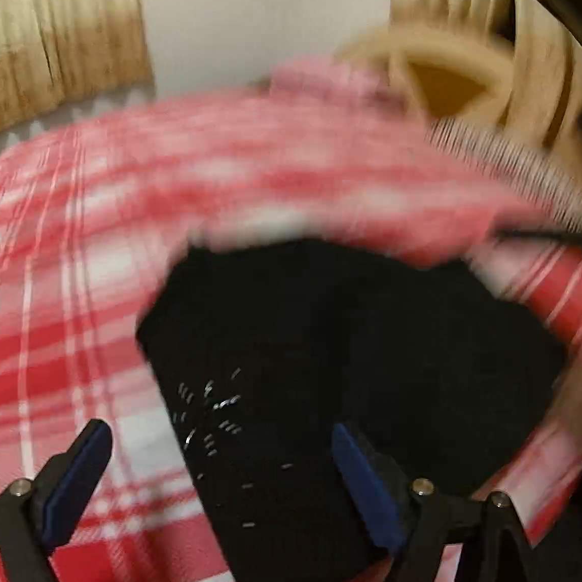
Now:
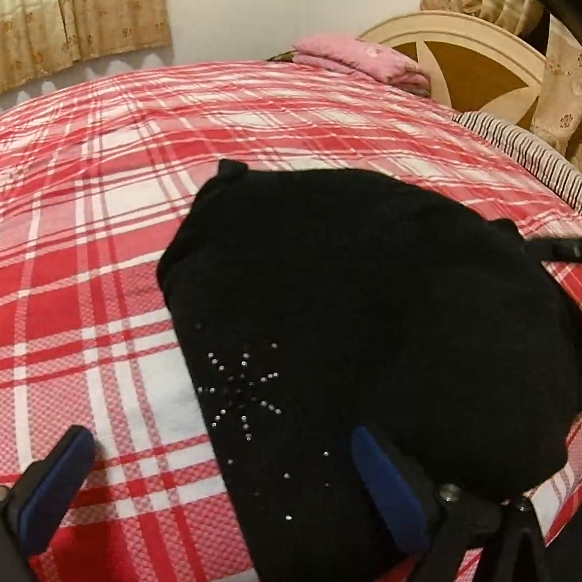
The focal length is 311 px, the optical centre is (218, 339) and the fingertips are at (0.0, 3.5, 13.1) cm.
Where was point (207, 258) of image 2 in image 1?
[178, 316]
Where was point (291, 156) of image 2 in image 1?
[255, 209]
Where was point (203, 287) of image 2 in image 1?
[175, 341]
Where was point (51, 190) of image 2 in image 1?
[40, 253]
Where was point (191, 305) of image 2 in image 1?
[166, 357]
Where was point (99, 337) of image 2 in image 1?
[87, 396]
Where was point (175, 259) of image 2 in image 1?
[149, 319]
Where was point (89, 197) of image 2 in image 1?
[73, 263]
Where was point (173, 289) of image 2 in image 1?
[149, 342]
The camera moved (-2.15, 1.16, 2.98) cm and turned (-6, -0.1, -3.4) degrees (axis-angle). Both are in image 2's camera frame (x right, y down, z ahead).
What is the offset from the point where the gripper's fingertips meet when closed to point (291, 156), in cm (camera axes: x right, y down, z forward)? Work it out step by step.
Match in image 1: (255, 209)
Lens distortion: too large to triangulate
Depth by eye ~ 25.2 cm
Right of the camera ~ 6.9 cm
Down from the camera ~ -17.3 cm
From the fingertips = (right, down, depth) - fingertips = (6.9, -17.3, 25.2) - (0.0, 3.5, 13.1) = (6.9, -20.8, 12.1) cm
Is that point where the fingertips would close? no
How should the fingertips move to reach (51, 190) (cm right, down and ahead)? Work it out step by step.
Match in image 1: (40, 253)
Lens distortion: too large to triangulate
Depth by eye ~ 22.8 cm
Right of the camera ~ -15.2 cm
Down from the camera ~ -13.5 cm
From the fingertips = (right, down, depth) - fingertips = (-15.2, -13.5, 22.8) - (0.0, 3.5, 13.1) = (-15.2, -17.0, 9.7) cm
Is that point where the fingertips would close? no
